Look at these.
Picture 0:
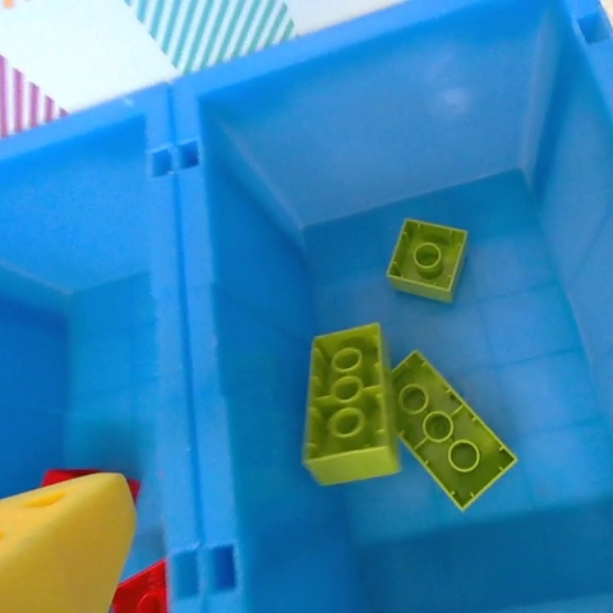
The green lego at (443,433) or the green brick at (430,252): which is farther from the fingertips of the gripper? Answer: The green brick.
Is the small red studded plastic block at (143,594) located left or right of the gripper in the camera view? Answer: Left.
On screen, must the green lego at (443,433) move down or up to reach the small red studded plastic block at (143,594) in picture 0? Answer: Down.
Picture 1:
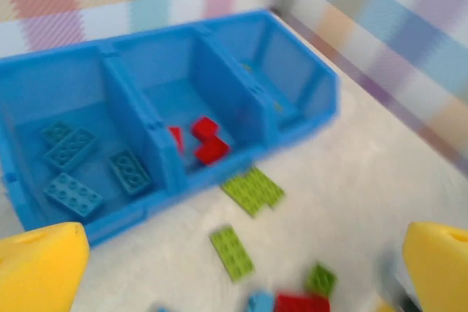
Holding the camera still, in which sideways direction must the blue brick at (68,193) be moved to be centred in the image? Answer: Right.
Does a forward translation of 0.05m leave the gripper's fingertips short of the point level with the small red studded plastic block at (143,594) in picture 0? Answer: Yes.
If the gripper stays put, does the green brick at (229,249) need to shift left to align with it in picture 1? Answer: No.
